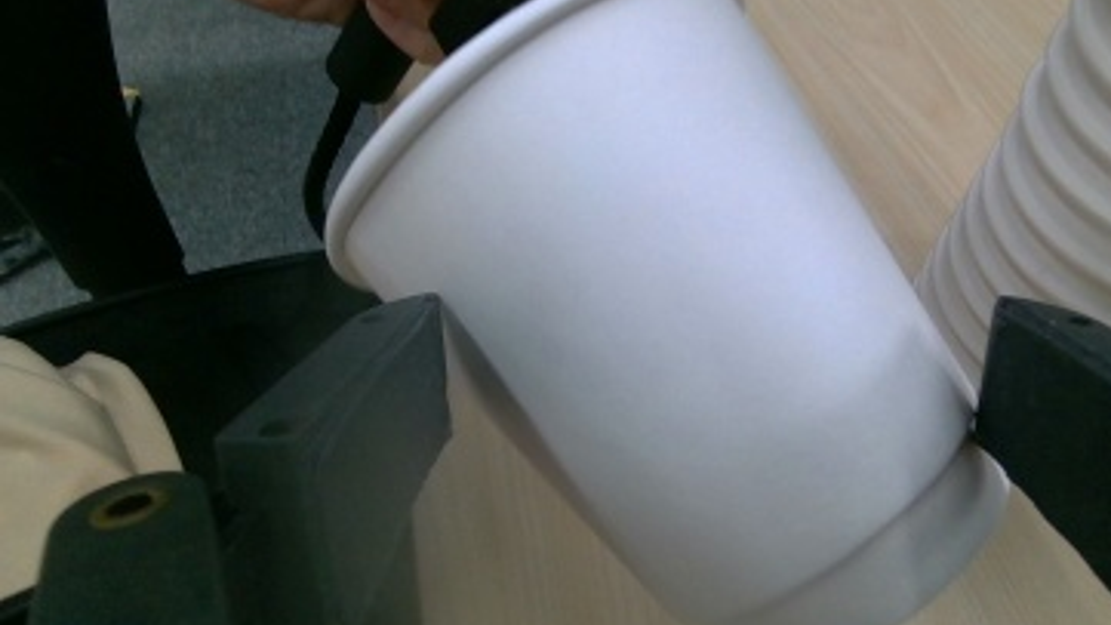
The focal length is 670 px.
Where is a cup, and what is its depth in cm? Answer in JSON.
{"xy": [663, 321], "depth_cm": 9.6}
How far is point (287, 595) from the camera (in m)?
0.065
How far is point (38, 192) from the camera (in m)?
0.364
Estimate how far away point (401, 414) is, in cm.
8.1
